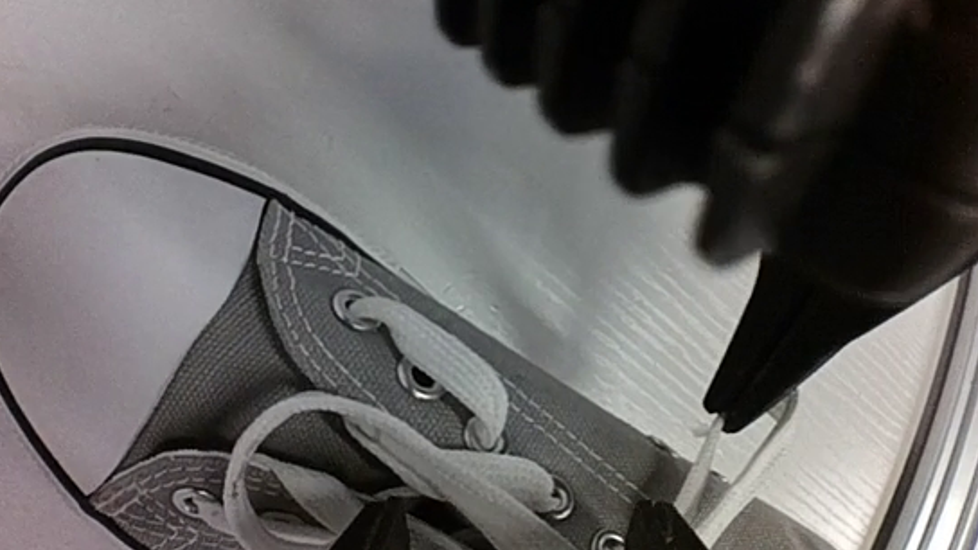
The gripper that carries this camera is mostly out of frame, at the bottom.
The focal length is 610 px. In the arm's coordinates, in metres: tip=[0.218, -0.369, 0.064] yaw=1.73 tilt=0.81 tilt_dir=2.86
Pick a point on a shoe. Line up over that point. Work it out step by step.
Shoe: at (308, 335)
Where the gripper would land: (518, 520)
Offset right in the picture ≈ -0.035 m
Offset up in the picture ≈ 0.032 m
Picture right, in the arm's axes = (cos(yaw), sin(yaw)) = (cos(1.73), sin(1.73)) = (-0.159, 0.987)
Picture up, in the arm's axes = (-sin(yaw), cos(yaw)) = (-0.987, -0.159)
Move = offset right × picture right + offset up × picture up = -0.035 × (-0.159, 0.987) + 0.032 × (-0.987, -0.159) = (-0.026, -0.040) m
New position = tip + move = (0.218, -0.369) + (-0.026, -0.040) = (0.192, -0.409) m
Length of the move = √((-0.026)² + (-0.040)²) = 0.048 m
Lined up to begin with (within 0.02 m)? 0.048 ≥ 0.02, so no
